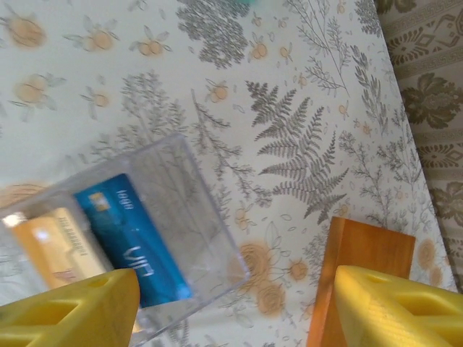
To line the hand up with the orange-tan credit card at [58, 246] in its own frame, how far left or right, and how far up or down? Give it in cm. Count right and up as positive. -10.3, -3.5
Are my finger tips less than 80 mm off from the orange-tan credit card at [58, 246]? no
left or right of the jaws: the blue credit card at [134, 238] left
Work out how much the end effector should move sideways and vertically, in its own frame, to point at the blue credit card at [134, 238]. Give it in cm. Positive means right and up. -6.0, -3.5
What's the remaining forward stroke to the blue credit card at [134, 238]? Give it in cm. 6.7
